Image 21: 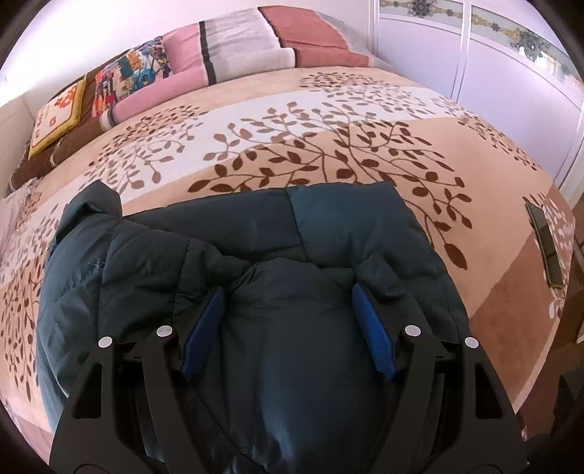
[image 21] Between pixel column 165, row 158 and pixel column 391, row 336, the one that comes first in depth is pixel column 391, row 336.
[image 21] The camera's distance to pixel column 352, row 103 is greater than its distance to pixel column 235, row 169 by 142 mm.
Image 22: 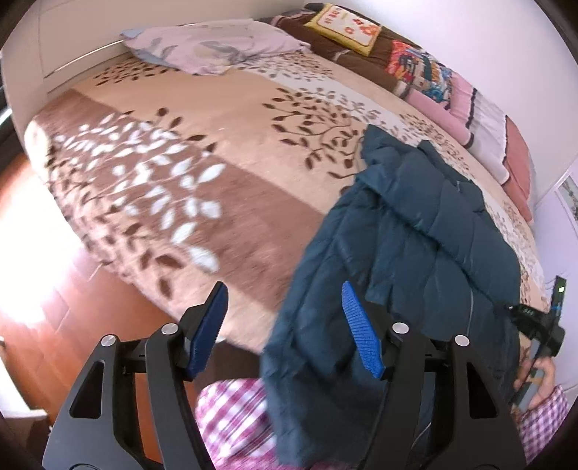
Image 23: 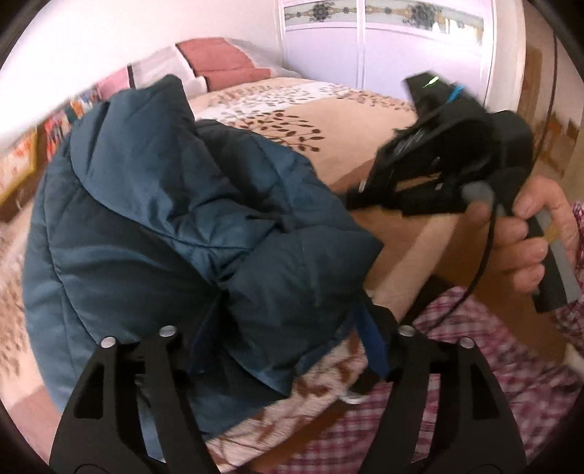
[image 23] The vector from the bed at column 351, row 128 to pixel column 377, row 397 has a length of 508 mm.
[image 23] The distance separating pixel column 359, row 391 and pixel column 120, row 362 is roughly 181 mm.
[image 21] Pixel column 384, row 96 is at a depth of 483 mm.
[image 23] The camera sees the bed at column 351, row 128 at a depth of 463 mm.
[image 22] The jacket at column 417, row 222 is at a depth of 268 mm.
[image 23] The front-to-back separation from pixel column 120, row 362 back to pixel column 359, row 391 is 97 mm.
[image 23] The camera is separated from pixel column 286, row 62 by 1606 mm.
